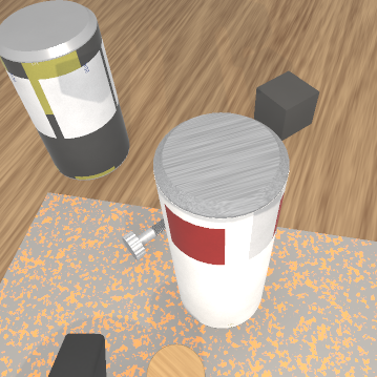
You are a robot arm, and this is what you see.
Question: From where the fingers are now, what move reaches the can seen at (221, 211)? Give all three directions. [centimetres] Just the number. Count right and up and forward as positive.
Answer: -0.5, 2.5, 4.5

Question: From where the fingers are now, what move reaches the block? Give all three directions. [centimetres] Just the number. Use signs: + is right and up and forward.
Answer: 6.3, 4.5, 22.7

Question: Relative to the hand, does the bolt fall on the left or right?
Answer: left

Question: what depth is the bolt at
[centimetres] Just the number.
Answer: 26.8

